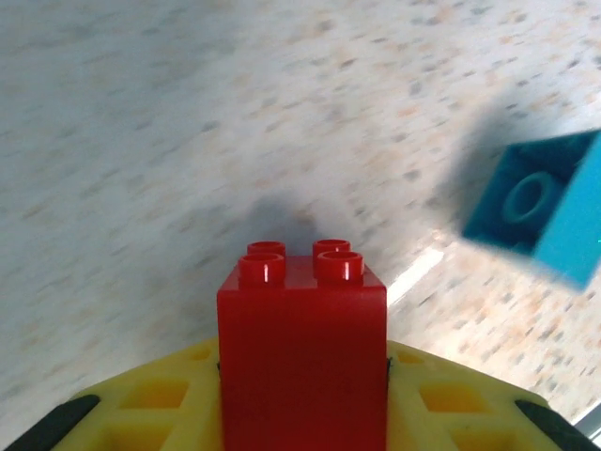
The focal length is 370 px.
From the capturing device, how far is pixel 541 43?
0.103 m

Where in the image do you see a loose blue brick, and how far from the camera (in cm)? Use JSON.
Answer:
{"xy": [540, 201], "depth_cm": 8.5}

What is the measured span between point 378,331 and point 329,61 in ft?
0.238

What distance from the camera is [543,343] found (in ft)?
0.372

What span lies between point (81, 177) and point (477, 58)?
115 millimetres

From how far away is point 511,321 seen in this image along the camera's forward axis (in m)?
0.112

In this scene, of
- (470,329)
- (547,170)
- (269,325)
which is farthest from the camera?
(470,329)

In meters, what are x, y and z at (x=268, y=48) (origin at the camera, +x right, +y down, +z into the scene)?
(-0.009, -0.048, 0.098)

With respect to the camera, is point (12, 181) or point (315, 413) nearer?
point (315, 413)

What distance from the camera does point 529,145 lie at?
0.096 meters

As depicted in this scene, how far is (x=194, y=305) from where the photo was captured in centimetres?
10.5

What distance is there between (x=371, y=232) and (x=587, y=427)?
0.321 ft

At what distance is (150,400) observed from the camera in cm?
7.0

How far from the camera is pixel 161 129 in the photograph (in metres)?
0.099

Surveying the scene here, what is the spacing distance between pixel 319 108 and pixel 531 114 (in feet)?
0.204

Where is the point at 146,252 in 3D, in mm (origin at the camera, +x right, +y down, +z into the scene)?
(-43, 8, 102)

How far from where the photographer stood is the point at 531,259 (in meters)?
0.078

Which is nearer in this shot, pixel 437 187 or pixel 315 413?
pixel 315 413
